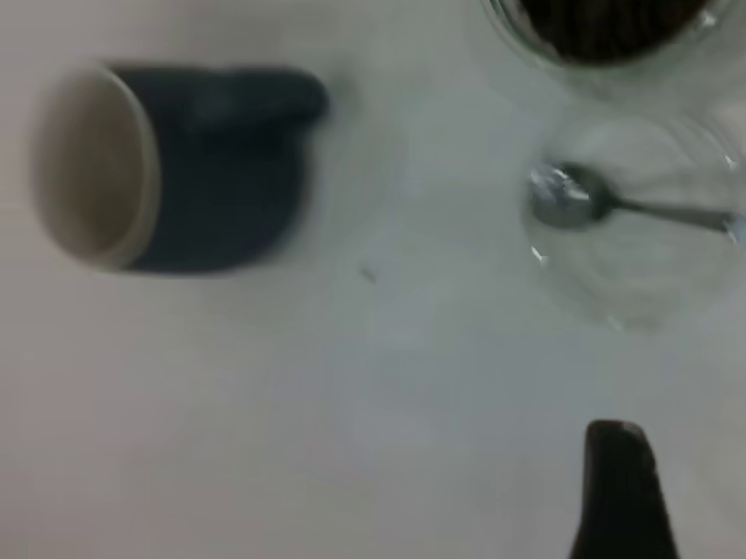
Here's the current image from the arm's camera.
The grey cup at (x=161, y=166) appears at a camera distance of 34.1 centimeters.
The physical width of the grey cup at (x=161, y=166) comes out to 11.3 centimeters.
